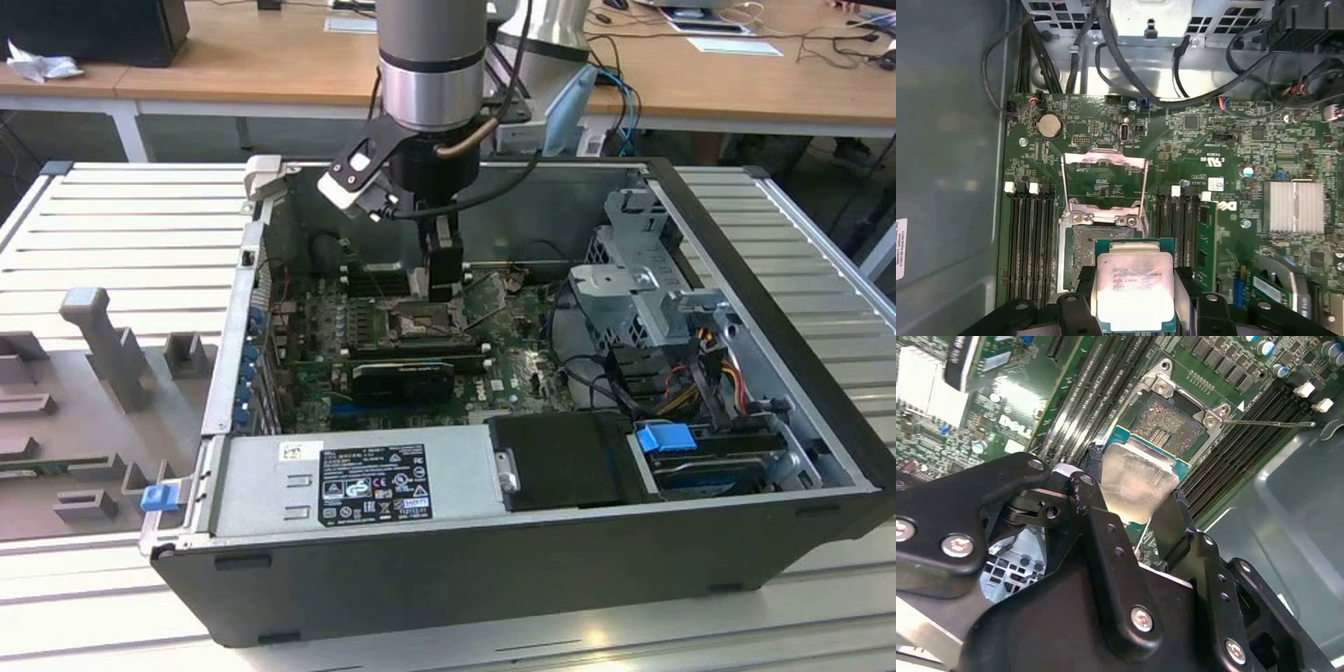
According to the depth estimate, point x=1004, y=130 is 9.6 in from the camera.
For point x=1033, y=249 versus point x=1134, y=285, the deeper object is point x=1033, y=249.
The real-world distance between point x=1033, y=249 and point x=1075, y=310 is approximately 5.9 in.
